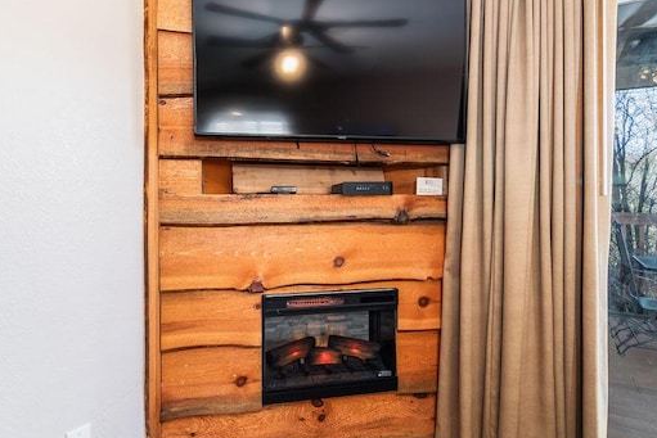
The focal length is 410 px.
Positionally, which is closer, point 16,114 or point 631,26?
point 16,114

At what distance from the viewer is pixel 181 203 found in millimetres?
1601

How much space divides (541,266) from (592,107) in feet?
2.06

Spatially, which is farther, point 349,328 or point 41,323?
point 349,328

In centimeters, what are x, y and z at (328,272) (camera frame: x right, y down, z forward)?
(0, 23, 177)

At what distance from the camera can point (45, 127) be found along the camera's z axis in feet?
4.03

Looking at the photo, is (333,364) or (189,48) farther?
(333,364)

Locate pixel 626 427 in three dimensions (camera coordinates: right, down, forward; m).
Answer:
(1.32, 0.92, 1.88)

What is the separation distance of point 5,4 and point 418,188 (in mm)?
1550

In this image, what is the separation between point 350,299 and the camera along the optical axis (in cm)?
179

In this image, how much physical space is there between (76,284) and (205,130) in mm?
686

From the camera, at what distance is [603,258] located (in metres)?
1.58

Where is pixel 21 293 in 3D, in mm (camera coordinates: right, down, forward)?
(-901, 218, 1200)

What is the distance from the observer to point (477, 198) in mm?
1793

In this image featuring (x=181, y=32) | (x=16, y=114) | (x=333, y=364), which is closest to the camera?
(x=16, y=114)

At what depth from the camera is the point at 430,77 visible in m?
1.76

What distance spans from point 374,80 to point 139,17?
0.93 m

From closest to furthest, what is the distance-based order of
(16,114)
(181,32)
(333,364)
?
(16,114), (181,32), (333,364)

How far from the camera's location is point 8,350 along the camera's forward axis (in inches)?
46.4

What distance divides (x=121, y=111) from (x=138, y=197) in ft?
1.04

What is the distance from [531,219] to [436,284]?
497 millimetres

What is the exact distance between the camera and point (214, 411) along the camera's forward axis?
168 cm

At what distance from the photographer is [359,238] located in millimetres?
1796
